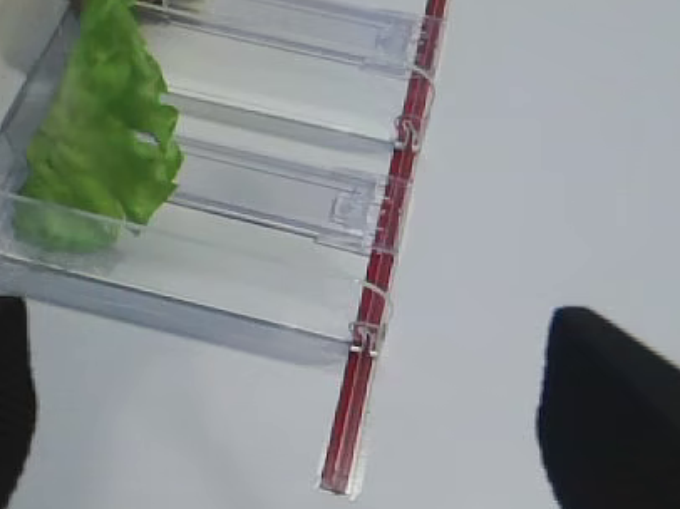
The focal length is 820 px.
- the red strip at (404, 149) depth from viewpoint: 39cm
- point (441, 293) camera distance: 36cm
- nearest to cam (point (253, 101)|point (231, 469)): point (231, 469)
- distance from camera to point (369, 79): 41cm
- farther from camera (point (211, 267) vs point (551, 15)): point (551, 15)
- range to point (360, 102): 40cm
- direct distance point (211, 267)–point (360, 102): 11cm
